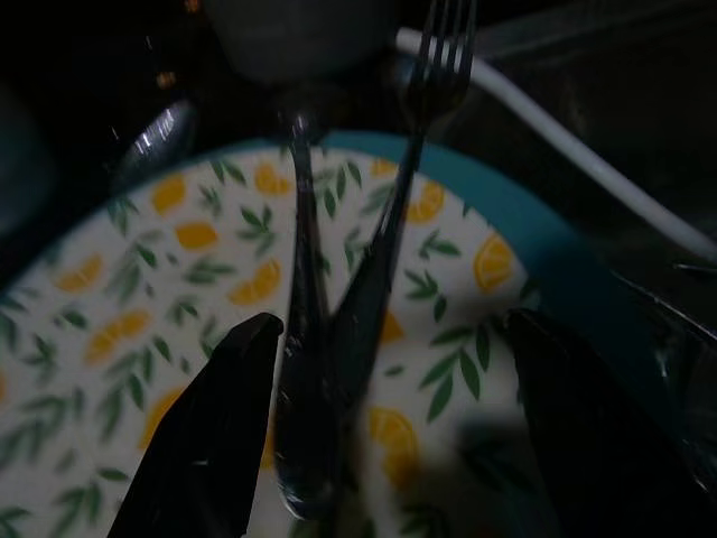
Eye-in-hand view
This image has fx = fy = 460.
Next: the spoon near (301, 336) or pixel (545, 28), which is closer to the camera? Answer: The spoon near (301, 336).
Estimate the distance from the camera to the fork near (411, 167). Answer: 16.4 cm.
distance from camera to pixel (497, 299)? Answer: 12.9 cm.
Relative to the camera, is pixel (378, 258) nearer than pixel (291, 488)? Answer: No.
